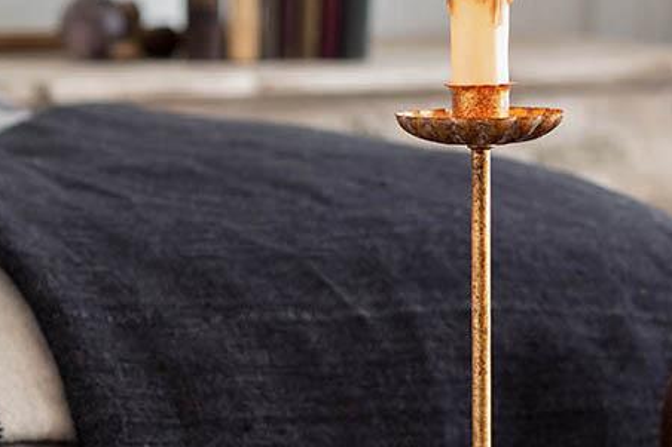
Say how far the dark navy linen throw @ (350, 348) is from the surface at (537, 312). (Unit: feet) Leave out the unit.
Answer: 0.5
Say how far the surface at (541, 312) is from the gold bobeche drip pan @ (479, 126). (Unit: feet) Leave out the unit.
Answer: 1.9
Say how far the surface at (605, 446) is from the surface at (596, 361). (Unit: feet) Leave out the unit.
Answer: 0.2
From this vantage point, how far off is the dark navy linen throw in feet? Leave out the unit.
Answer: 8.1
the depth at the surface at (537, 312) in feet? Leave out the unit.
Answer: 8.3
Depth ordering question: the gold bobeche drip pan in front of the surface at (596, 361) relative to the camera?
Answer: Yep
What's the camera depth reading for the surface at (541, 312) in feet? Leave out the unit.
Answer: 8.3
